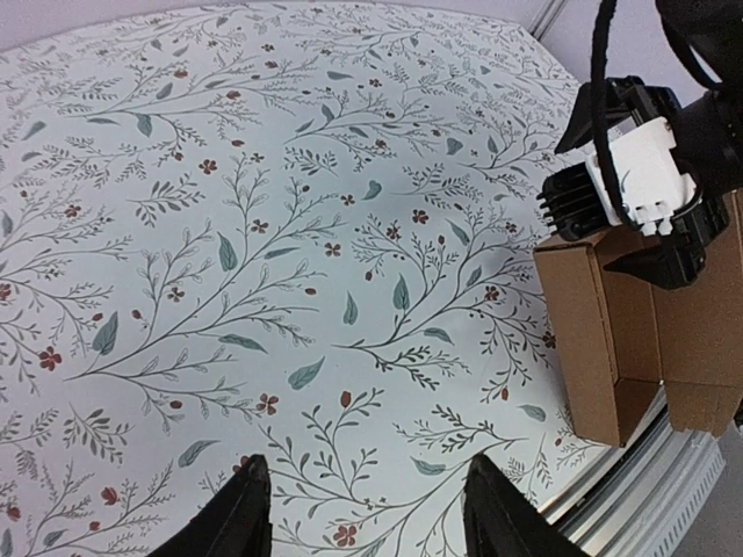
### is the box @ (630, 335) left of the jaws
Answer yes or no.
No

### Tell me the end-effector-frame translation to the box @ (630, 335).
Right by 23.9 centimeters / down by 9.3 centimeters / forward by 19.1 centimeters

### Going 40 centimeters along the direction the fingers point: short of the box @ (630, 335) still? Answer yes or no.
No

